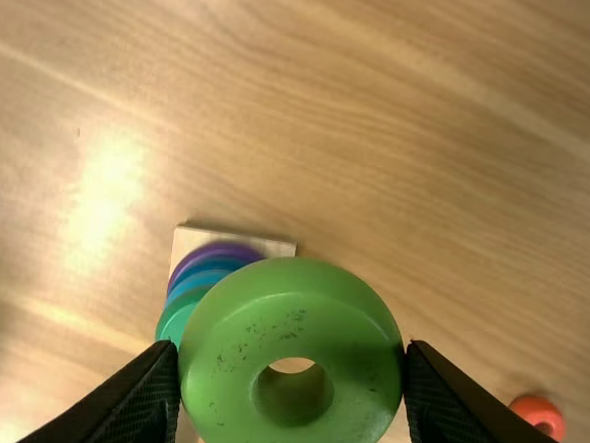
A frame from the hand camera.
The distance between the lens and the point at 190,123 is 27.3 cm.
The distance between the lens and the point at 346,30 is 26.6 cm.
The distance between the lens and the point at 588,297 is 31.2 cm.
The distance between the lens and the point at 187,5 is 25.9 cm.
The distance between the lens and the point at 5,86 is 26.4 cm.
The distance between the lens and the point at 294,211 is 28.8 cm.
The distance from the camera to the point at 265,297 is 8.1 cm.
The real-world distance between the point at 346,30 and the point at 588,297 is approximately 27.7 cm.
